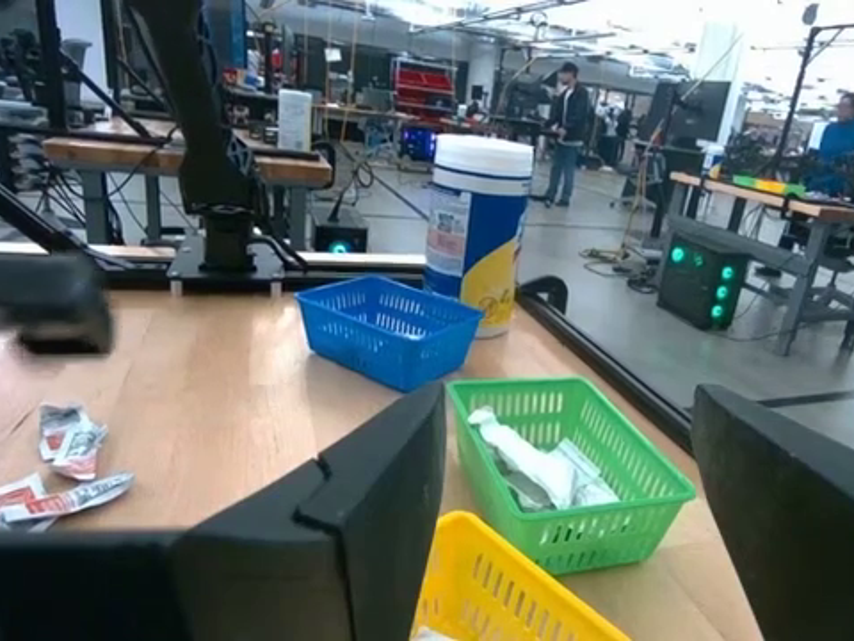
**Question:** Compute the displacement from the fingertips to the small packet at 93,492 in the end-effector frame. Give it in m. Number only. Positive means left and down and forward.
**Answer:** (0.263, 0.163, 0.193)

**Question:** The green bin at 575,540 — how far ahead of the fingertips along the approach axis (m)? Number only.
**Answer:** 0.174

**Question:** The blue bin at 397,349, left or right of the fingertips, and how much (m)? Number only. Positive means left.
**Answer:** 0.110

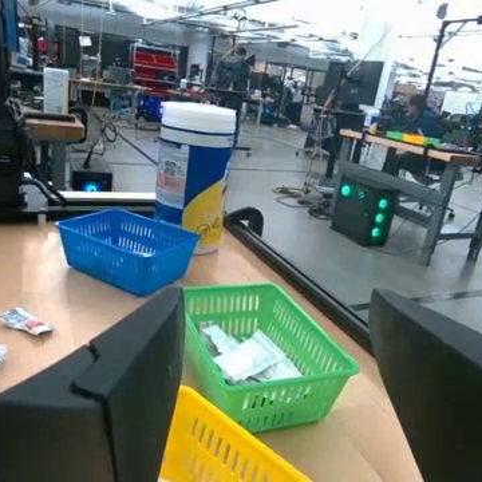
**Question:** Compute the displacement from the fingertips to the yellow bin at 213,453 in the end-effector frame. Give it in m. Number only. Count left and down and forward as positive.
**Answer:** (0.022, 0.158, 0.107)

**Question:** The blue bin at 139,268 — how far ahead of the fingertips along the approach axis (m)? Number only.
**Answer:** 0.370

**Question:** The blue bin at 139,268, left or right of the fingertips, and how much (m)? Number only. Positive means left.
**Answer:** 0.119

